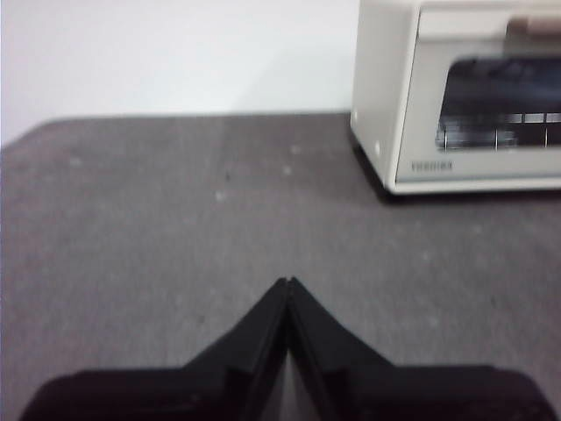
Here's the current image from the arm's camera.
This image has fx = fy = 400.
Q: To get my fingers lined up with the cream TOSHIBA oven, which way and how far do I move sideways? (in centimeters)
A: right: 15cm
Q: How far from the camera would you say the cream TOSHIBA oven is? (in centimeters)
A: 36cm
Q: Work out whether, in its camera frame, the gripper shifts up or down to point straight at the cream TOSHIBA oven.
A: up
